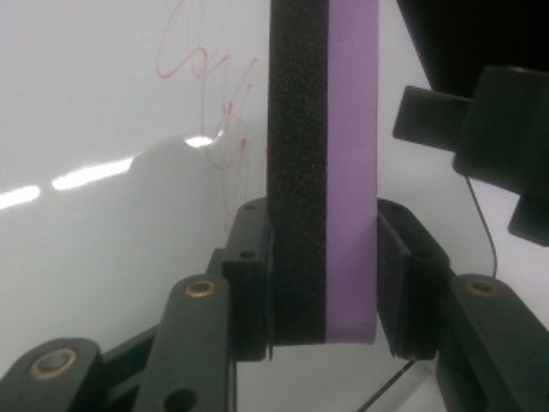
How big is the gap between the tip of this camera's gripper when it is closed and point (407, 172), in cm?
16.8

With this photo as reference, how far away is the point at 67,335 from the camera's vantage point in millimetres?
137

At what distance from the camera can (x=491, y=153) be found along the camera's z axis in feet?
0.231

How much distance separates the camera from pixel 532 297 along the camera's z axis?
1.019ft

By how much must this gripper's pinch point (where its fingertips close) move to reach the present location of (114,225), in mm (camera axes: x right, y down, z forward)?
(-79, 2, 41)

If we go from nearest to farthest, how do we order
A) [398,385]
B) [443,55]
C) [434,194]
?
[398,385]
[434,194]
[443,55]

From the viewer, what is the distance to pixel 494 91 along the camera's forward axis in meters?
0.071

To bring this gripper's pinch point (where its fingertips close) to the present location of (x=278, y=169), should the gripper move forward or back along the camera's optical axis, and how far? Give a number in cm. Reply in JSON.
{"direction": "back", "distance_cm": 3.3}

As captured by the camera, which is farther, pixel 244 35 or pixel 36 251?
pixel 244 35

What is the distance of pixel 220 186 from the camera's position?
181 millimetres

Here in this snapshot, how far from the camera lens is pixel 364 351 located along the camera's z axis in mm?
204

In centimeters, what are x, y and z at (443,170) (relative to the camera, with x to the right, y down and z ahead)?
(13.0, -2.7, 28.2)

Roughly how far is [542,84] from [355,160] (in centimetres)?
3.7

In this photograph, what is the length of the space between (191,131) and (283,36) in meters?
0.109

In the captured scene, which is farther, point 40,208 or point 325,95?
point 40,208

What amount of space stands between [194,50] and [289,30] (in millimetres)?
127

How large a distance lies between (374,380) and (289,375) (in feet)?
0.187

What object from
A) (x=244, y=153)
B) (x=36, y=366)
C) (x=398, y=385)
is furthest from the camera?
(x=398, y=385)

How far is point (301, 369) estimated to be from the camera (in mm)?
181

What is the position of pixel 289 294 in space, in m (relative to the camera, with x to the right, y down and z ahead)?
(0.003, 0.019, 0.082)

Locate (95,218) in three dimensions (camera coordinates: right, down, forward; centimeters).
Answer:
(-7.2, 0.5, 15.0)

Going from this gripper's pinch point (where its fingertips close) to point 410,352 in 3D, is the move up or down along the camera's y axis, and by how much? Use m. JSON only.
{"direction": "down", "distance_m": 0.024}

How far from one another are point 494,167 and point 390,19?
264 millimetres

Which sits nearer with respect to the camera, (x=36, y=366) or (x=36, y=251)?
(x=36, y=366)

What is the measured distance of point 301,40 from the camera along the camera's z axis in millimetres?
80

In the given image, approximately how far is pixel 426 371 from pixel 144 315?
0.632ft

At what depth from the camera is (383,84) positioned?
268 mm
